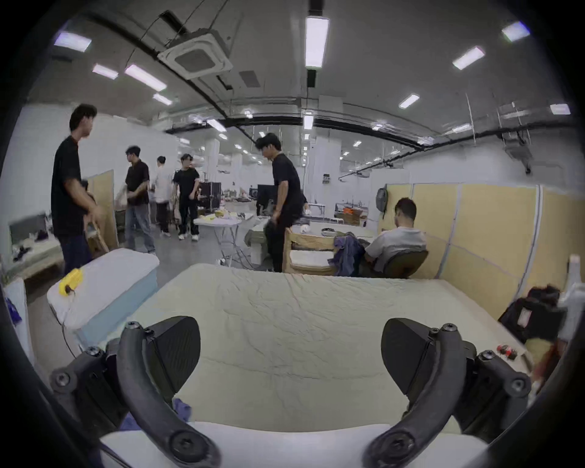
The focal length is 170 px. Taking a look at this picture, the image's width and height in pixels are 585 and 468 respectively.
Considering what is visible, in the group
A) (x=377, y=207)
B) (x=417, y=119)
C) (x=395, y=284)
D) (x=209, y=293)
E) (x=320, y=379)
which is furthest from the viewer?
(x=417, y=119)

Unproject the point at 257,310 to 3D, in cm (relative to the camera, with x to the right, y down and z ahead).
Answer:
(-15.9, 33.6, 72.0)

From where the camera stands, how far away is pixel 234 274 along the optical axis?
3.312ft

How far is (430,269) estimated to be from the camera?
5.226ft

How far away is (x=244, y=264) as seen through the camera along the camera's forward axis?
219.4cm

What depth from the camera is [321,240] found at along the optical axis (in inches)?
47.78

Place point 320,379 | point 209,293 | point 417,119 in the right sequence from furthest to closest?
point 417,119, point 209,293, point 320,379

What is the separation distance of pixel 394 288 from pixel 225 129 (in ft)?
22.758

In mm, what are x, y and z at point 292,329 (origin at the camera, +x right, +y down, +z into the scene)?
(0, 377, 624)

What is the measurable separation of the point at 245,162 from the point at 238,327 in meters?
7.791

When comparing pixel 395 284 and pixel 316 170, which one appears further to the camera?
pixel 316 170

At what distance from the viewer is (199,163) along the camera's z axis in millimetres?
6481

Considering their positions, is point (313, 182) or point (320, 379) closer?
point (320, 379)

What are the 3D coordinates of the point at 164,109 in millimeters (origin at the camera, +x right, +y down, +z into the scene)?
(-5629, -5522, 4841)

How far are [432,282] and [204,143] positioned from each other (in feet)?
27.968

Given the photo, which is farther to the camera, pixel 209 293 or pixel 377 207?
pixel 377 207

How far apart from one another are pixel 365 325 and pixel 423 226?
191.5 cm

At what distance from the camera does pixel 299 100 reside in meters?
4.829

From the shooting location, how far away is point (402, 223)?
1.219m

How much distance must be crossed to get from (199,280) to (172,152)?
20.827 feet

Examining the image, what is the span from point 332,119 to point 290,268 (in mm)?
6297

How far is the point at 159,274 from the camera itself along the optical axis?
169.3 cm

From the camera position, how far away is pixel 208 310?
66.2cm
